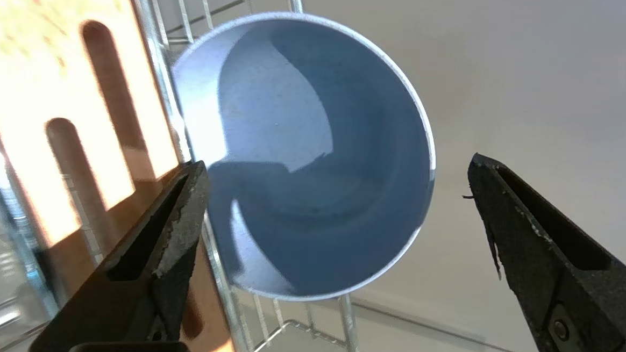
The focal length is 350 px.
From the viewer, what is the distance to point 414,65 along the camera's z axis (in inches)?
8.75

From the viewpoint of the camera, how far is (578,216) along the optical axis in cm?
19.3

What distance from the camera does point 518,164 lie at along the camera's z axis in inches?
7.97

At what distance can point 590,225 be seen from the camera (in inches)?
7.53

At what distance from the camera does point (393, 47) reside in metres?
0.228

